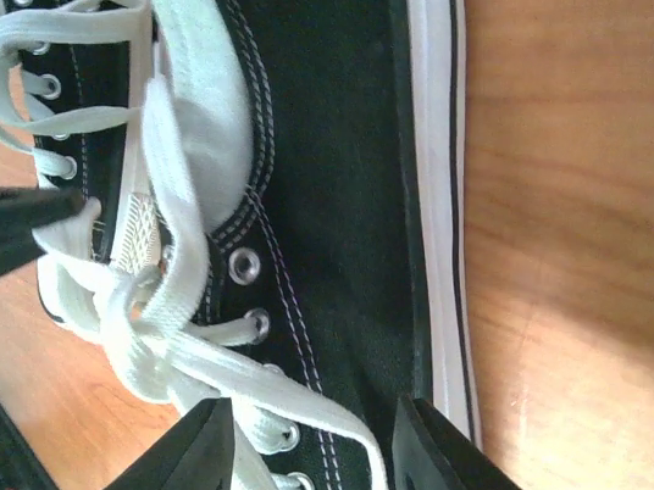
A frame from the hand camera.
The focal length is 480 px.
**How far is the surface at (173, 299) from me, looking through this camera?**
It's roughly 108 mm from the lens.

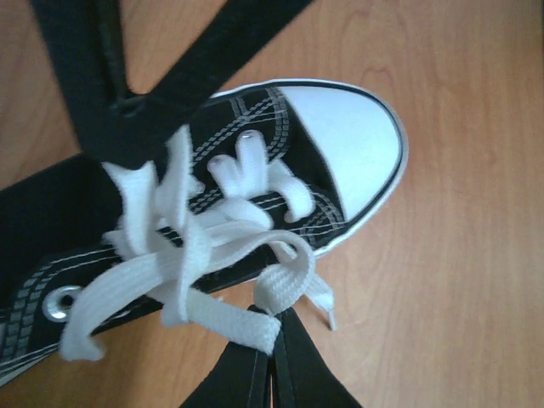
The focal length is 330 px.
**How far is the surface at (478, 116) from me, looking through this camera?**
It's roughly 225 mm from the lens.

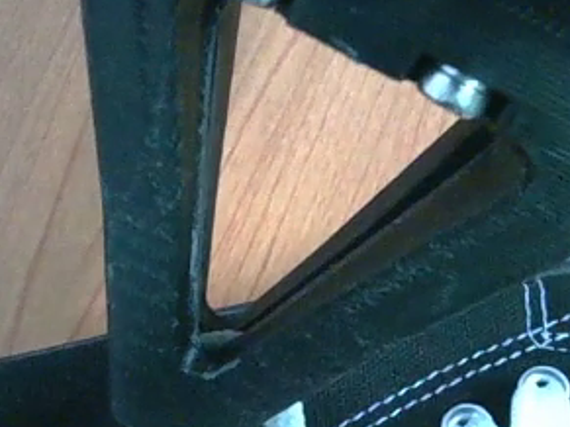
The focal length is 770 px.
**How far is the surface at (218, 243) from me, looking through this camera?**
It's roughly 194 mm from the lens.

